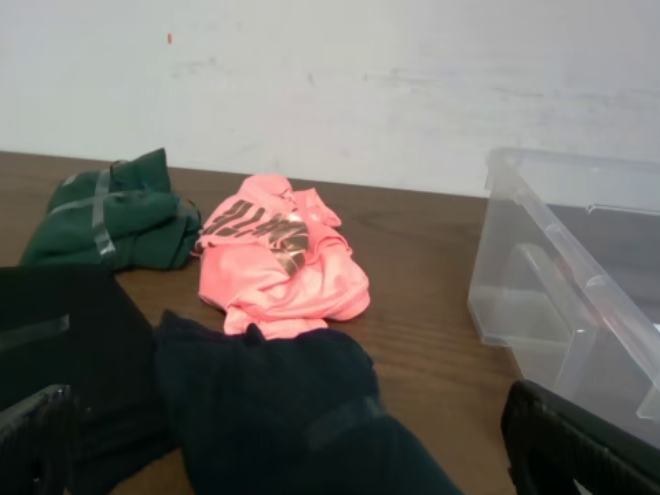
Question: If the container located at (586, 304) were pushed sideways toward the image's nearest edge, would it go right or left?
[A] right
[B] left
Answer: A

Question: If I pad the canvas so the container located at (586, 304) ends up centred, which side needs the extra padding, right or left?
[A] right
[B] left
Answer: A

